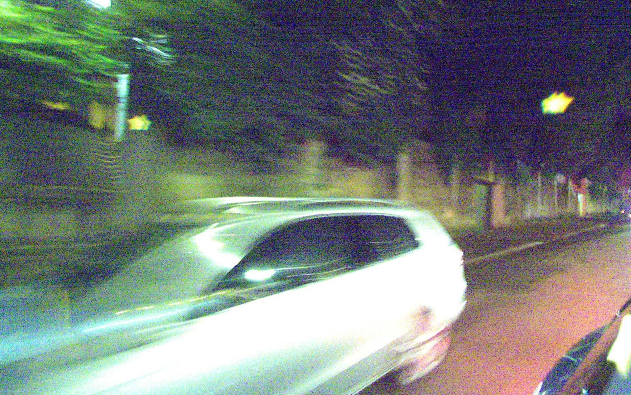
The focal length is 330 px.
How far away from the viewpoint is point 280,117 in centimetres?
594

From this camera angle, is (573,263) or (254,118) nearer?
(254,118)

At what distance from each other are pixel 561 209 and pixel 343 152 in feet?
67.6

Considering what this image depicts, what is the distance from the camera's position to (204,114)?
593 centimetres

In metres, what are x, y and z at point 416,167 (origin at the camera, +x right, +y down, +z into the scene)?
(3.33, -0.79, 10.31)

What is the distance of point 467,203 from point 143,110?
11540 mm

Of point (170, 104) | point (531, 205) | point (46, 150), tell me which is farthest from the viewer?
point (531, 205)

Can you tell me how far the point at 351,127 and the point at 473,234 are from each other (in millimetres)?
7099

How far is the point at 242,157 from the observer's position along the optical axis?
6.37 m

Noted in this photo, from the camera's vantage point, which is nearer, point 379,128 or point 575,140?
point 379,128

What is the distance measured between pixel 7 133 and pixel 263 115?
525 cm

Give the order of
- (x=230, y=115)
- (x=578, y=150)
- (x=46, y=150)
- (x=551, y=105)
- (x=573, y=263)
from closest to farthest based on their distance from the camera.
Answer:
1. (x=230, y=115)
2. (x=46, y=150)
3. (x=573, y=263)
4. (x=551, y=105)
5. (x=578, y=150)

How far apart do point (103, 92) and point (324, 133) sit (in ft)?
13.9

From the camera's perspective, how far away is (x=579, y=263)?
299 inches

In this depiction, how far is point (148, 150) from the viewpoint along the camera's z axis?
5.28m

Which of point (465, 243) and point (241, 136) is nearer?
point (241, 136)

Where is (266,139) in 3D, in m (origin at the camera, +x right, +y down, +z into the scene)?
(-0.89, -1.04, 6.46)

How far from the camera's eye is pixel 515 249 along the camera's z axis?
9475 millimetres

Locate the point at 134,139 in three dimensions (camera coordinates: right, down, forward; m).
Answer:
(-2.79, -0.83, 5.15)

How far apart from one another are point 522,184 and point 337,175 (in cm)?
1347

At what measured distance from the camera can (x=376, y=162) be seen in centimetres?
828

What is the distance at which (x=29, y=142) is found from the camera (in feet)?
22.1

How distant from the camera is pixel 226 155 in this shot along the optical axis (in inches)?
242
